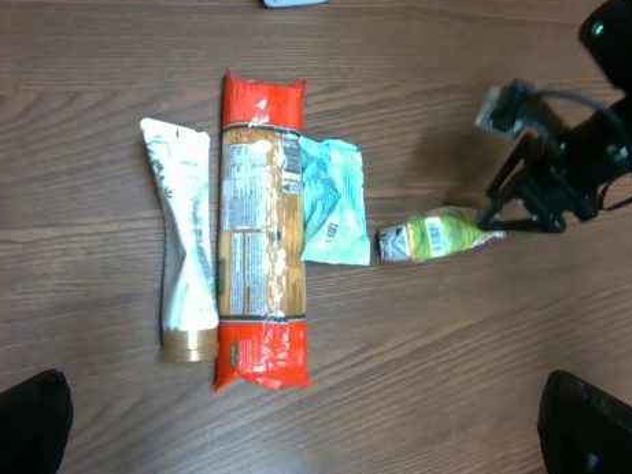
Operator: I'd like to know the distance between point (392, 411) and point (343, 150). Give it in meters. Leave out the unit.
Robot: 0.277
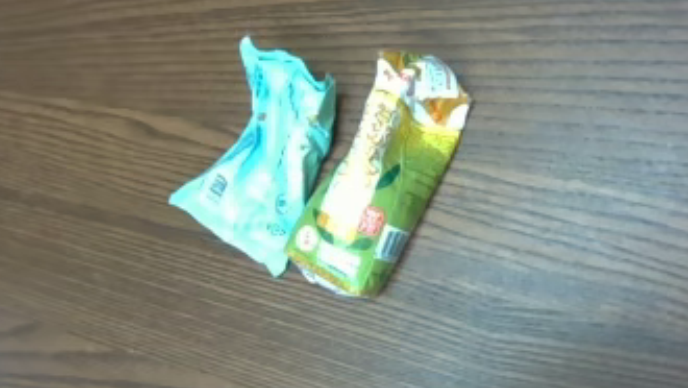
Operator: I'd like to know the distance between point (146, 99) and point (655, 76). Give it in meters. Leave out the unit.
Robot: 0.326
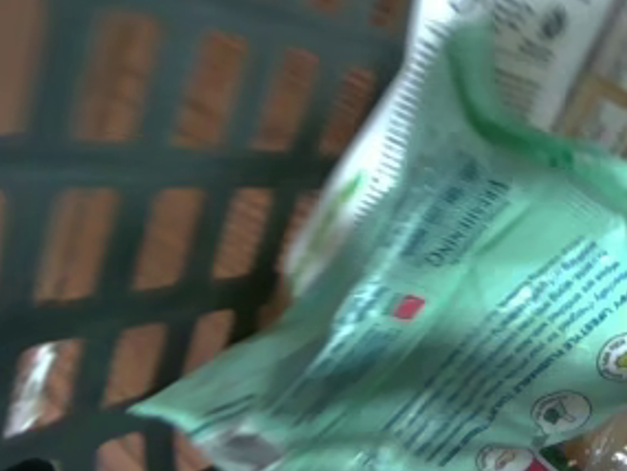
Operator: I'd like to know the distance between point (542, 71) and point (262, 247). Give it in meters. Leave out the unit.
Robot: 0.084
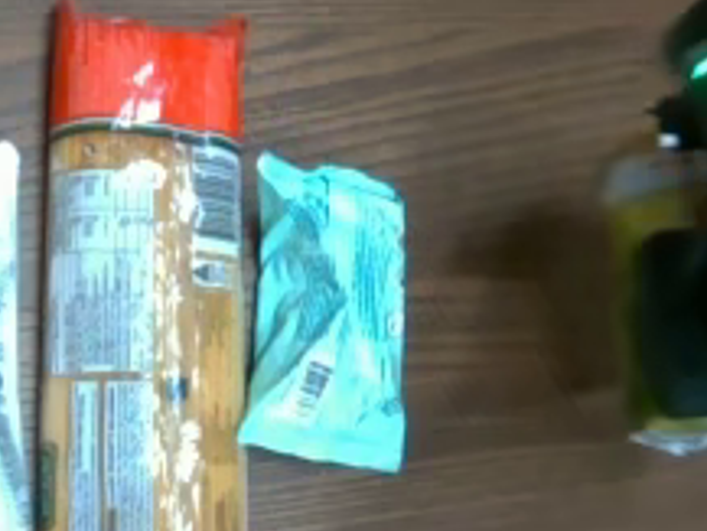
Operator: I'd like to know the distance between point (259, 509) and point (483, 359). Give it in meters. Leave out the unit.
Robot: 0.133
